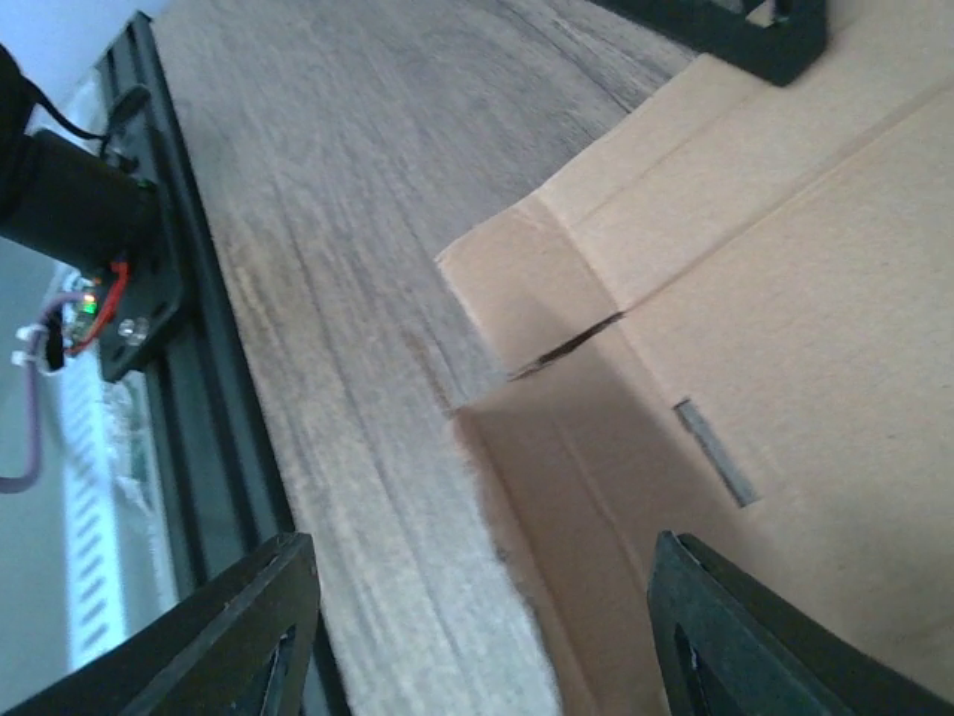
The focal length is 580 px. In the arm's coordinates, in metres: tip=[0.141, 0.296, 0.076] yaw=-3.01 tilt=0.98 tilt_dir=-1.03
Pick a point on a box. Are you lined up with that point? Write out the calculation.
Box: pixel (713, 309)
Where the gripper would land if it went straight down: (612, 588)
Error right in the image ≈ 0.035 m
Error up in the image ≈ 0.069 m
Image right, in the arm's axes = (cos(yaw), sin(yaw)) = (cos(-3.01), sin(-3.01)) = (-0.991, -0.131)
Image up, in the arm's axes = (-sin(yaw), cos(yaw)) = (0.131, -0.991)
Move = error right × image right + error up × image up = 0.035 × (-0.991, -0.131) + 0.069 × (0.131, -0.991) = (-0.026, -0.073) m
Target = tip + move = (0.141, 0.296) + (-0.026, -0.073) = (0.115, 0.223) m
Distance to move = √((-0.026)² + (-0.073)²) = 0.077 m
Lined up (within 0.02 m)? 0.077 ≥ 0.02, so no
